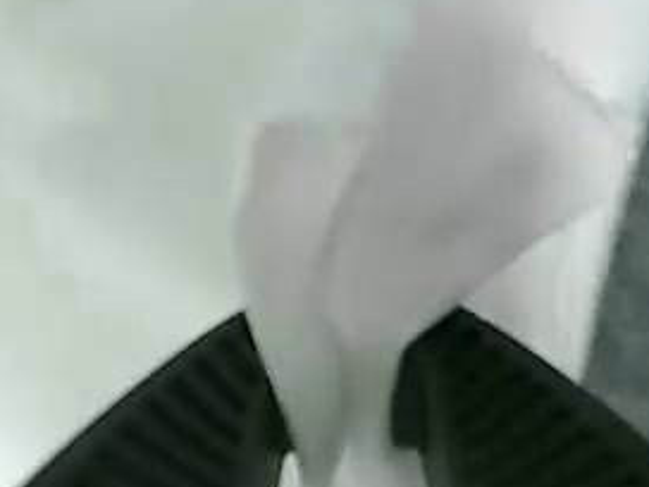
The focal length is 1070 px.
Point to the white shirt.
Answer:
(371, 27)

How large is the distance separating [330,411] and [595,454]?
1.48 inches

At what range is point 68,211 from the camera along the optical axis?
0.148 meters

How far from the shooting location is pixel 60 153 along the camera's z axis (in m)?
0.145

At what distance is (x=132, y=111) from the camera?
141 millimetres

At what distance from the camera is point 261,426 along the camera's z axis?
0.361 ft

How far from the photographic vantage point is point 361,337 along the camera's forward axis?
0.131m

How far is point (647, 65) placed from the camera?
128mm

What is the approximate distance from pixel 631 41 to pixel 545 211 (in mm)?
23

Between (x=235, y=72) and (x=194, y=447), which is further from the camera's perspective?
(x=235, y=72)

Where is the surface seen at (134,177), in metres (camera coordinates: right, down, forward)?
(-0.025, -0.009, 0.144)

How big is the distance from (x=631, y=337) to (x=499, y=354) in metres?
0.042

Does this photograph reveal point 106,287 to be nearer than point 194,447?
No

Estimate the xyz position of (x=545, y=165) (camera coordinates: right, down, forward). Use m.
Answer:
(0.027, -0.009, 0.132)

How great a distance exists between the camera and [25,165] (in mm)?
147

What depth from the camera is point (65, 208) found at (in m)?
0.148
